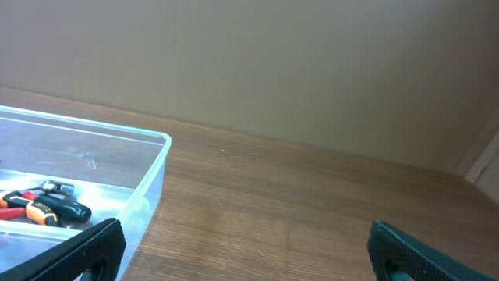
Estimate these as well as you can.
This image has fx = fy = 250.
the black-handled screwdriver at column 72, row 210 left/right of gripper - left
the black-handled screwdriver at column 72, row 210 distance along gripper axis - 15.7 cm
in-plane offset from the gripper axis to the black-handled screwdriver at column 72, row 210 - left by 20.4 cm, then down by 12.4 cm
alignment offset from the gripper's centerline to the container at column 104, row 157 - left by 19.7 cm, then down by 9.5 cm
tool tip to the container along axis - 23.1 cm
